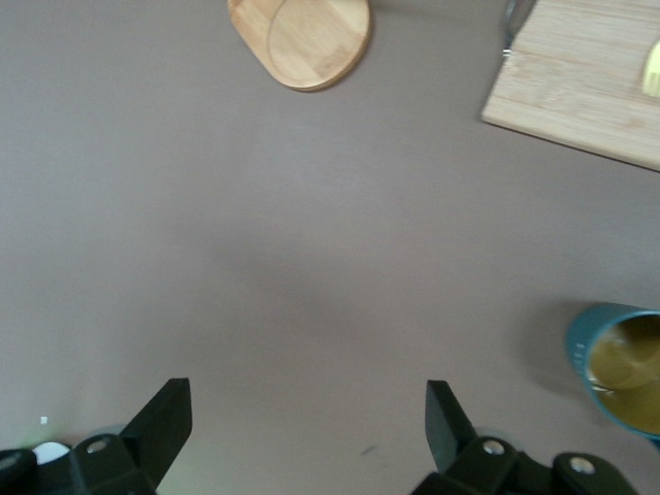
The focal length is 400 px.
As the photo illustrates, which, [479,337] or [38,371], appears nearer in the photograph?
[479,337]

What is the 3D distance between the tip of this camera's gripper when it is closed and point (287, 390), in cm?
31.7

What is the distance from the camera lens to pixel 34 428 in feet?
2.048

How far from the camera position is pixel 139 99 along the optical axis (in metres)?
0.573

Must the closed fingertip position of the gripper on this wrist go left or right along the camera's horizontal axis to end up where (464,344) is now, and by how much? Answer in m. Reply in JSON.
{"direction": "right", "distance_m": 0.140}

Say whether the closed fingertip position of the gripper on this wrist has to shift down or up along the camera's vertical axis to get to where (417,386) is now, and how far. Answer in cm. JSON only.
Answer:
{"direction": "down", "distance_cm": 7.5}

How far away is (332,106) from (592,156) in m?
0.268

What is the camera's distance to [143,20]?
57.8cm

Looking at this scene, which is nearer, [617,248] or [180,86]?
[617,248]

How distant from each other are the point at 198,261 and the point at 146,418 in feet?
1.369

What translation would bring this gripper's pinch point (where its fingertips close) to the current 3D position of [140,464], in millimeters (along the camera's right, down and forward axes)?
(-45, -1, -51)

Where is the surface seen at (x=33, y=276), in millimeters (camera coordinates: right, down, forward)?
(-487, 41, 643)

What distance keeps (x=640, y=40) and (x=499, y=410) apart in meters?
0.348

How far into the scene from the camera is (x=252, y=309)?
0.485 m

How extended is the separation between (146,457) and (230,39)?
0.530 metres

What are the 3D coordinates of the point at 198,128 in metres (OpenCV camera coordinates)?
(-0.179, -0.164, 0.530)

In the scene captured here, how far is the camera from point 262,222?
48.5 centimetres

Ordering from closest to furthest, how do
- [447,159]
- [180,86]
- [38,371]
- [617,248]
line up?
[617,248], [447,159], [180,86], [38,371]

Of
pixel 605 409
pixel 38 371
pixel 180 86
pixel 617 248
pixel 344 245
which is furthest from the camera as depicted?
pixel 38 371

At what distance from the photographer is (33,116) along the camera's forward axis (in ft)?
2.174

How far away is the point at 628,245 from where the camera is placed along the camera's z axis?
1.137 feet

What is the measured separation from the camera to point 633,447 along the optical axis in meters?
0.340

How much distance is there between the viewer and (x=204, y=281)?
20.24 inches

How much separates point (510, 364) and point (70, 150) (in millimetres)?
687

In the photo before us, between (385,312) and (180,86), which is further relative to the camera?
(180,86)

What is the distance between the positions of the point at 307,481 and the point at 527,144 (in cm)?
42.5

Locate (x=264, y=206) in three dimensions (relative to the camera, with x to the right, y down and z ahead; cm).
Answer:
(-8.3, -5.5, 48.6)
